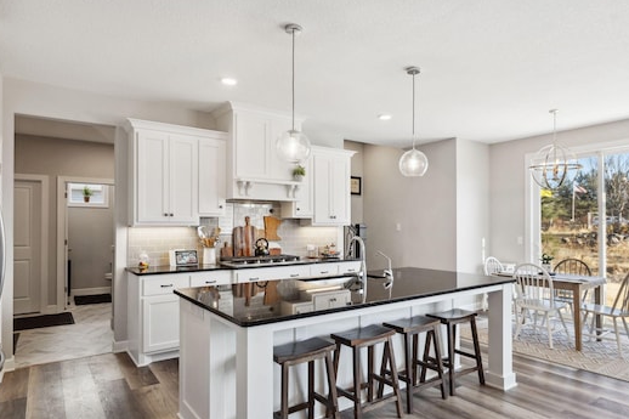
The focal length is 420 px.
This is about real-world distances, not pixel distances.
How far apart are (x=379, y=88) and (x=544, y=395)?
9.89 feet

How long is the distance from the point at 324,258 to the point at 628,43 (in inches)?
147

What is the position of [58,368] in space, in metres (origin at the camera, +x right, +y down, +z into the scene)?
(-2.35, 1.47, 3.93)

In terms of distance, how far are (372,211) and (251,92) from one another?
12.8ft

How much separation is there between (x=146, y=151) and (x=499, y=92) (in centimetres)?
360

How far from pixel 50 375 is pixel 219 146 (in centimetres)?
270

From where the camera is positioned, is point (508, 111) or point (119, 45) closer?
point (119, 45)

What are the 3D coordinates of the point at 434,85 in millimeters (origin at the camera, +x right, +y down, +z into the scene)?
(1139, -1172, 3966)

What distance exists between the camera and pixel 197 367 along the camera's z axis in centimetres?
253

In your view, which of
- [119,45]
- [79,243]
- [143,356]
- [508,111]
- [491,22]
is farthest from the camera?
[79,243]

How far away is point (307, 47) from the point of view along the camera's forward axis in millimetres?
3204

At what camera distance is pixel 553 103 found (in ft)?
14.6

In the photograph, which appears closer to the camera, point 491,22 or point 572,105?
point 491,22

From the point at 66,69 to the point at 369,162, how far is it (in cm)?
507

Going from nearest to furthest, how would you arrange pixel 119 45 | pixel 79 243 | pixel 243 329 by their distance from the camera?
pixel 243 329, pixel 119 45, pixel 79 243

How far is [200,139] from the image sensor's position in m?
4.66

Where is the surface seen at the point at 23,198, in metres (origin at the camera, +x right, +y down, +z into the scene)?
(-4.41, -0.16, 6.62)

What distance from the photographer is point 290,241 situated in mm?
5589

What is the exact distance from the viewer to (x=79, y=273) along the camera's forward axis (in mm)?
7741

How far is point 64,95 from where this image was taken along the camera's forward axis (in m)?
4.30

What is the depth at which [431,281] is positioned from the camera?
3.20 meters

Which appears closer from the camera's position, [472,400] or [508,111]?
[472,400]

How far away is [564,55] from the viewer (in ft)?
10.5
